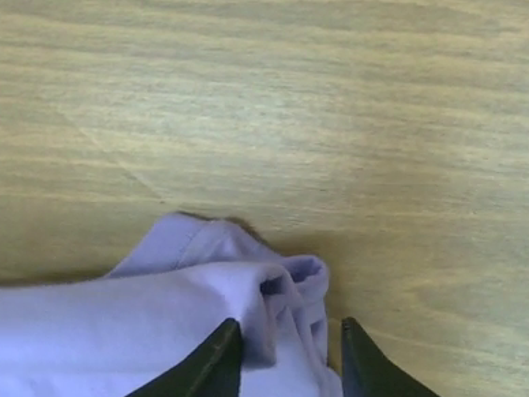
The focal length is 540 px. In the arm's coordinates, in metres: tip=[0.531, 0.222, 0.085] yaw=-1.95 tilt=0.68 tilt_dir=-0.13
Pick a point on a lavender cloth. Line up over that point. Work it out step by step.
Lavender cloth: pixel (17, 362)
Going straight down, the gripper lands at: (320, 284)
Gap right in the picture ≈ -0.123 m
Gap up in the picture ≈ -0.034 m
Picture right, in the arm's axes = (cos(yaw), sin(yaw)) = (cos(-1.95), sin(-1.95)) = (-0.370, -0.929)
Picture up, in the arm's axes = (-sin(yaw), cos(yaw)) = (0.929, -0.370)
Move = gap right * picture right + gap up * picture up = -0.123 * (-0.370, -0.929) + (-0.034) * (0.929, -0.370) = (0.014, 0.127) m
Goal = tip + move = (0.531, 0.222) + (0.014, 0.127) = (0.545, 0.349) m
Length of the move = sqrt(0.014^2 + 0.127^2) = 0.128 m
Lined up to begin with (within 0.02 m)? 0.128 >= 0.02, so no
